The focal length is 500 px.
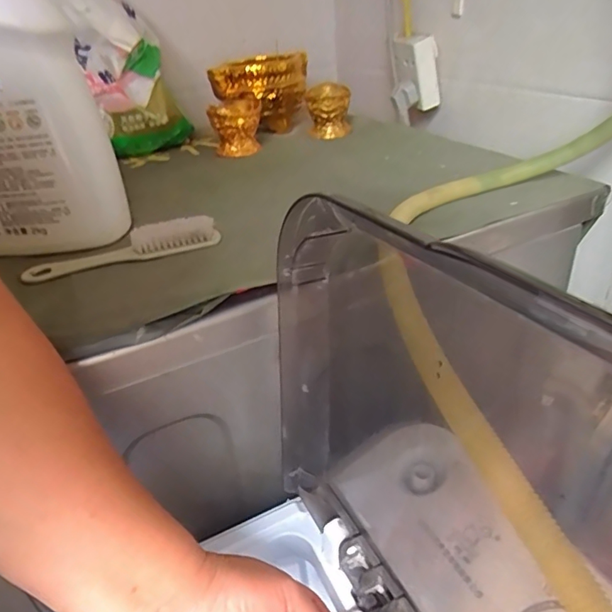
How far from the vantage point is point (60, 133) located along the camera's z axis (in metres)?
0.398

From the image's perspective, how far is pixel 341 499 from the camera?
0.350 meters

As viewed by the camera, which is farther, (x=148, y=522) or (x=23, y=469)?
(x=148, y=522)

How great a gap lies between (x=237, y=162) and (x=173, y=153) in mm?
116

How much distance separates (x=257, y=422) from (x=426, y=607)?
0.549 feet

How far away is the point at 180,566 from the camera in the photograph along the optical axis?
0.850ft

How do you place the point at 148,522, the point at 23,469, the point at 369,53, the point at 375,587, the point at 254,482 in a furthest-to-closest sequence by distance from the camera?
the point at 369,53 > the point at 254,482 > the point at 375,587 > the point at 148,522 > the point at 23,469

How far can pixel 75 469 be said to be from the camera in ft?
0.789

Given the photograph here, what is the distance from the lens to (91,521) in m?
0.238

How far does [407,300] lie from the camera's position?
0.298 m

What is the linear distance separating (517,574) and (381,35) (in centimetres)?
69.2

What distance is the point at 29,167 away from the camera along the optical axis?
40.0 cm

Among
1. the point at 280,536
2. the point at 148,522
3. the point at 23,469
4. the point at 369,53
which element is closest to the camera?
the point at 23,469

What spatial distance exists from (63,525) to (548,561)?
0.707 feet

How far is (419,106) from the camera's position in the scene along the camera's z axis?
0.638 m

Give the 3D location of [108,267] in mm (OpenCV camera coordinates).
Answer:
(-159, -31, 401)

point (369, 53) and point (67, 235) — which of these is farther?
point (369, 53)

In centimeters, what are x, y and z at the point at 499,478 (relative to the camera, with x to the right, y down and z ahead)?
(8.7, 7.8, 22.7)

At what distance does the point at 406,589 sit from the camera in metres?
0.297

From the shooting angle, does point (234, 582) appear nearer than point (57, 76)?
Yes

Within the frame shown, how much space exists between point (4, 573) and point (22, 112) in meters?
0.323

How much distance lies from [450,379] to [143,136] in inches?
23.11

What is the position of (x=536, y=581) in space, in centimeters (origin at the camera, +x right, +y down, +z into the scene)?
(12.7, 15.1, 27.6)
